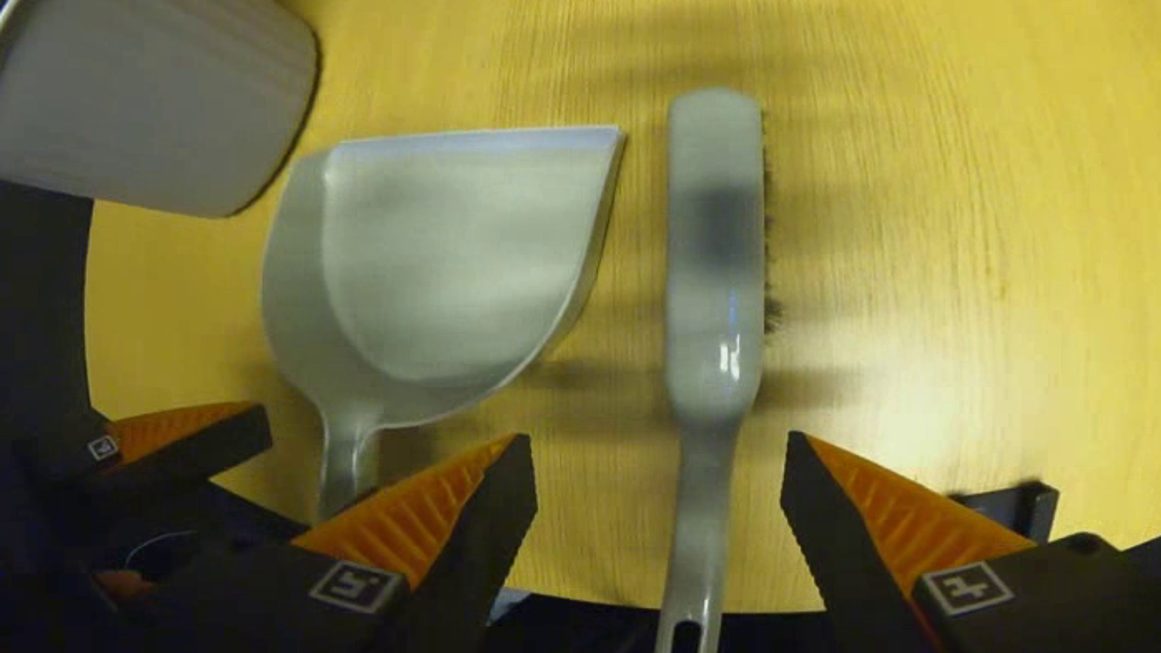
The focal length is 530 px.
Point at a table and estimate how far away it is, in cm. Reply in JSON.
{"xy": [997, 140], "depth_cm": 21.0}
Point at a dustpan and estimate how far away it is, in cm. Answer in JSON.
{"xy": [434, 266], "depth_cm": 25.1}
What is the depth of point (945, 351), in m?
0.202
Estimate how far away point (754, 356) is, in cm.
18.5
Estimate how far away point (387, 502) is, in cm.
9.7
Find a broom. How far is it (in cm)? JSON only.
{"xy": [716, 258], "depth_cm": 19.1}
